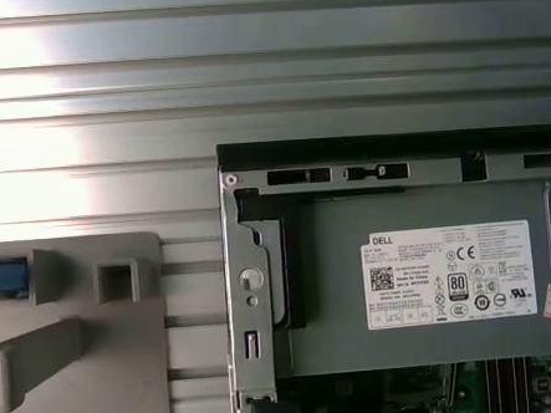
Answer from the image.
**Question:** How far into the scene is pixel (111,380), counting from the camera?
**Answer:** ~0.349 meters

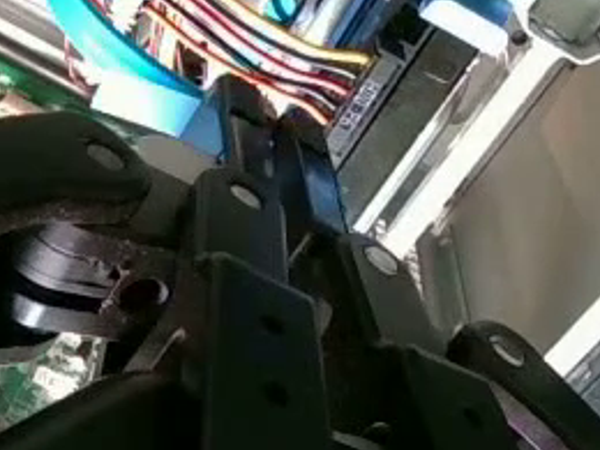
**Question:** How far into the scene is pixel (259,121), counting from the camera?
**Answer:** ~0.152 meters

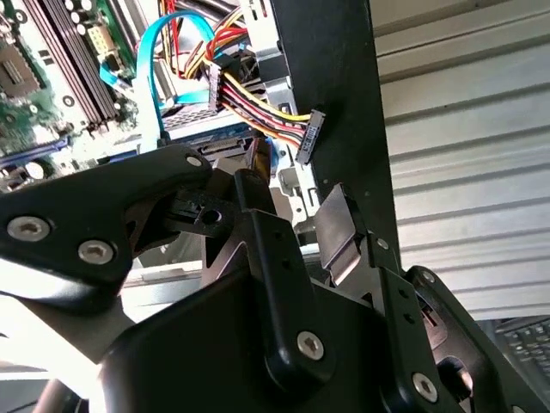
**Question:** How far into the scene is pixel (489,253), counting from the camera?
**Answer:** ~0.389 meters

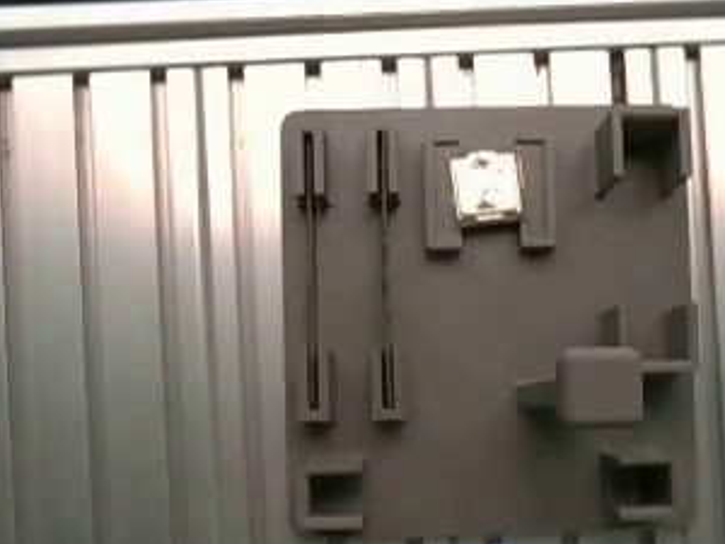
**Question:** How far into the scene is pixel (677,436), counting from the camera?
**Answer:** ~0.469 meters

